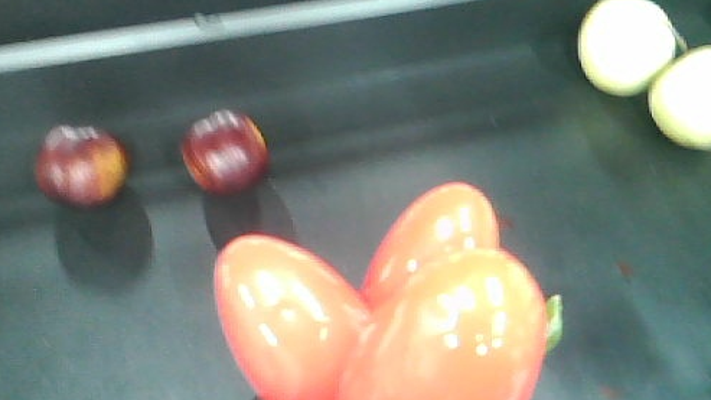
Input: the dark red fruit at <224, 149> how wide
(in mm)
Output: about 60 millimetres
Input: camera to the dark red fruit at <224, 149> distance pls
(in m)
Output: about 0.537 metres
